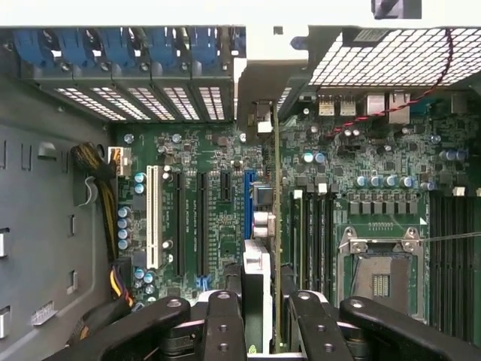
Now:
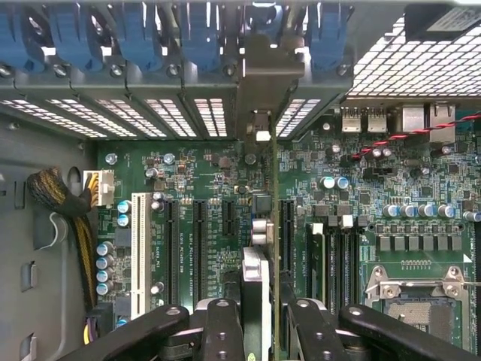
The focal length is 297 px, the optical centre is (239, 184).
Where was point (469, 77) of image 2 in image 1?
[412, 71]
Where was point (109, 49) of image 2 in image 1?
[139, 51]
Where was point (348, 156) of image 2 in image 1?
[324, 136]
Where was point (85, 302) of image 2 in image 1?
[108, 256]
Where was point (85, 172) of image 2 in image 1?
[109, 148]
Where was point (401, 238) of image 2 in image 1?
[368, 204]
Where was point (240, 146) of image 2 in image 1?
[236, 127]
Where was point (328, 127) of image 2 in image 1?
[307, 112]
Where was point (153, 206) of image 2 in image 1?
[164, 176]
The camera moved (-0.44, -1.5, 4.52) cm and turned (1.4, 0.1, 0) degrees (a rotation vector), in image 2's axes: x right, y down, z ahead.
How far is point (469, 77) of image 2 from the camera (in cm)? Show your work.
In image 1: (412, 71)
Lens distortion: small
Corrected for the turn = (412, 71) rotated by (-1.4, -0.1, 0) degrees = (410, 79)
Shift in x = 410 - 469 = -59 px
Pixels from centre = 410 - 239 = 171 px
Depth = (focal length * move right - pixels from centre * move ahead) / shift = (297 * (-0.44) - 171 * 4.52) / (-59) = (-130.68 - 772.92) / (-59) = -903.6 / (-59) = 15.3 cm
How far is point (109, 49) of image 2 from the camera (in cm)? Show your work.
In image 1: (139, 51)
Lens distortion: small
Corrected for the turn = (139, 51) rotated by (-1.4, -0.1, 0) degrees = (139, 60)
Shift in x = 139 - 109 = 30 px
Pixels from centre = 139 - 239 = -100 px
Depth = (focal length * move right - pixels from centre * move ahead) / shift = (297 * (-0.44) - (-100) * 4.52) / 30 = (-130.68 - (-452)) / 30 = 321.32 / 30 = 10.7 cm
